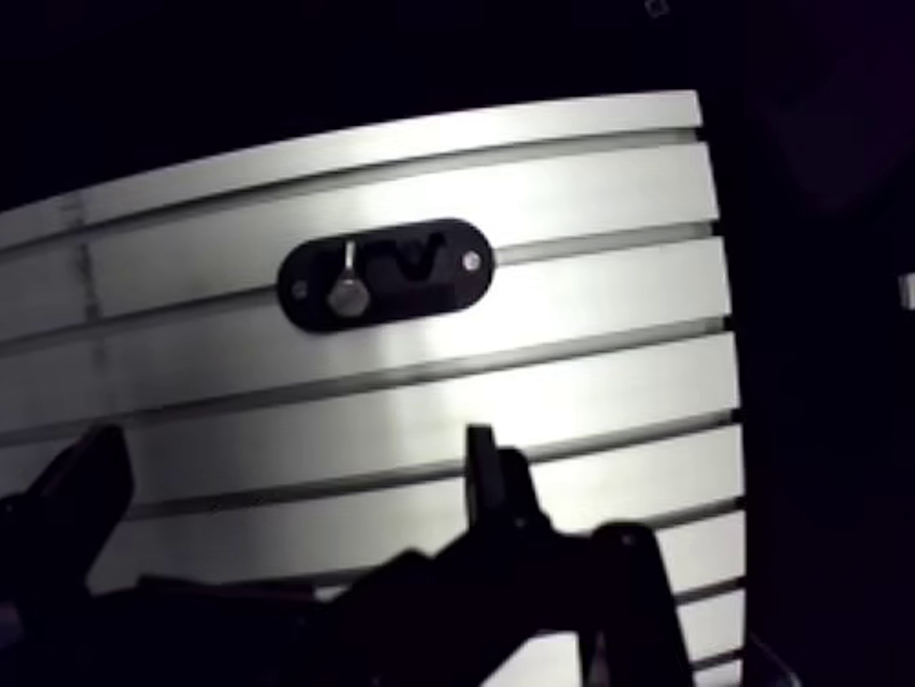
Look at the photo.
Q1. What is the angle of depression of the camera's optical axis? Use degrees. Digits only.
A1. 85

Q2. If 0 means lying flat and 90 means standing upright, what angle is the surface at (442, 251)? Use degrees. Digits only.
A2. 4

